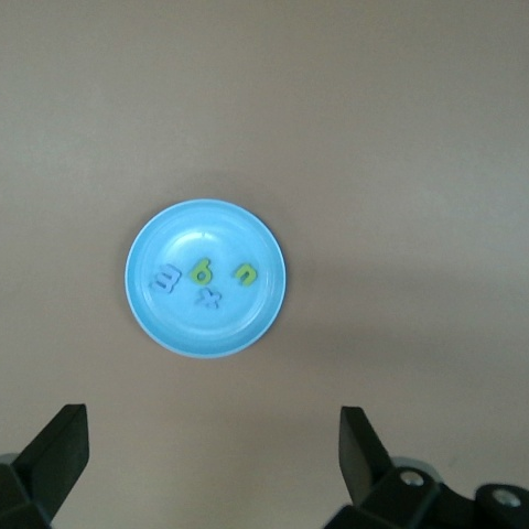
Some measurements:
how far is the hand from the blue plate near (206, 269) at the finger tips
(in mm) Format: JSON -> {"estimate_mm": 386}
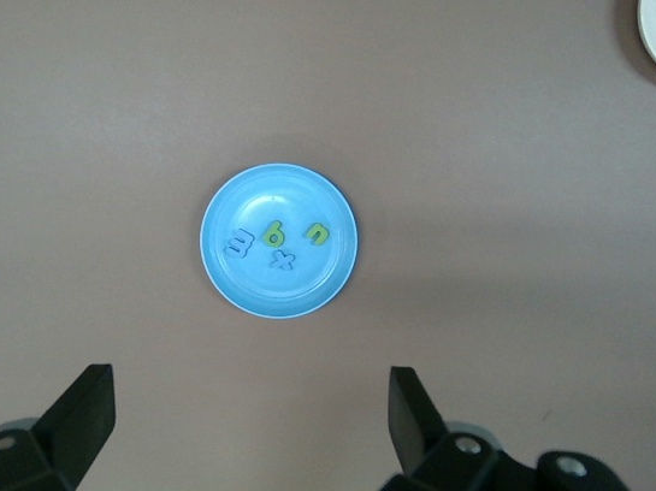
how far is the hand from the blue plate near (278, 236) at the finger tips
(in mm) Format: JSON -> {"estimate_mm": 446}
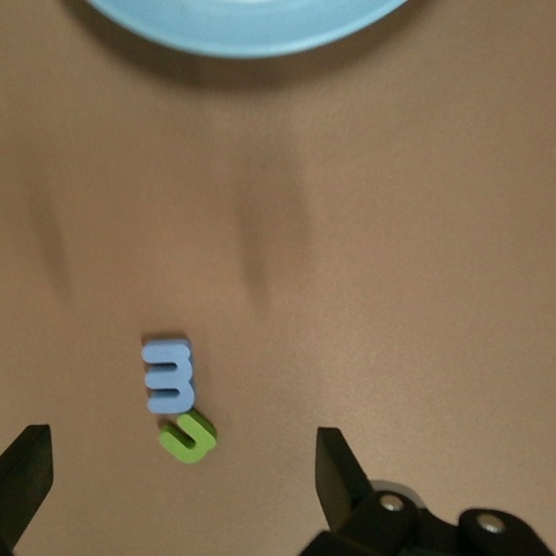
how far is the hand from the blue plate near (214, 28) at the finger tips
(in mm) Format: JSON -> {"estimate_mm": 163}
